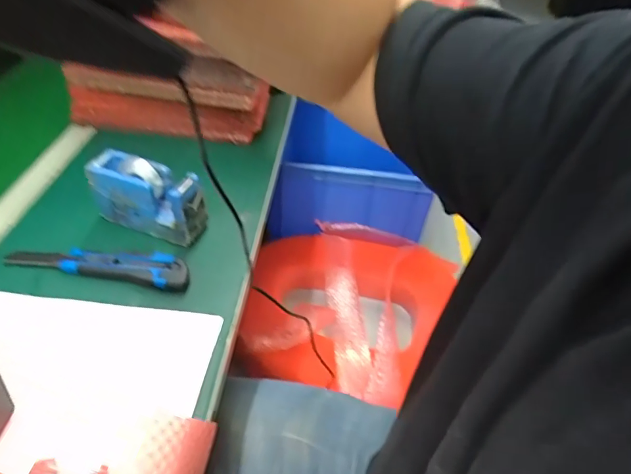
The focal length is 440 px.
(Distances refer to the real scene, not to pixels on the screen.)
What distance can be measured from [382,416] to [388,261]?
2.894 feet

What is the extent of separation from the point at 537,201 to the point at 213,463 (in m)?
0.489

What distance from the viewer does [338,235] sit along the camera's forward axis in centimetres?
145.6

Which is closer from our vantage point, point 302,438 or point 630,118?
point 630,118

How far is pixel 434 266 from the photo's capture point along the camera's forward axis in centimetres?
139.1

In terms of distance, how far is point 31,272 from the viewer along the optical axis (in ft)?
1.602

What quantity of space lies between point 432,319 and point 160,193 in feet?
3.072

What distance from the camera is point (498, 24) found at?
0.824 feet

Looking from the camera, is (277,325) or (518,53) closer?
(518,53)

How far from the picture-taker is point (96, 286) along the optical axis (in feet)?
1.585

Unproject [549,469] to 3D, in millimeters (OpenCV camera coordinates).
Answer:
(97, 96, 181)

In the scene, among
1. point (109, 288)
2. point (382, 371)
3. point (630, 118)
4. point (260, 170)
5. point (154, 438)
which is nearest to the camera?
point (630, 118)

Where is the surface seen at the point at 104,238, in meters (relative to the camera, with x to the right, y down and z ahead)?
(-0.278, 0.002, 0.578)

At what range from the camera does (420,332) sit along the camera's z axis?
3.990 ft

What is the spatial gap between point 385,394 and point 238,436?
61.4cm

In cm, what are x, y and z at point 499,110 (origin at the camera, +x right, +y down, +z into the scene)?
(9.9, -6.8, 23.7)

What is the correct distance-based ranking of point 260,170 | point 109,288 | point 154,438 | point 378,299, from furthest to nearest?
1. point 378,299
2. point 260,170
3. point 109,288
4. point 154,438

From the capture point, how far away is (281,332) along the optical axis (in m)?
1.183

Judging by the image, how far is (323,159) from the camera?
125.0 cm

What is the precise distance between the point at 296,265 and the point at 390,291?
30.5cm

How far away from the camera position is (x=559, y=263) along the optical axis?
203 millimetres

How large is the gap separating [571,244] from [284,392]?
464 millimetres

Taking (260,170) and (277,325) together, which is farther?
(277,325)
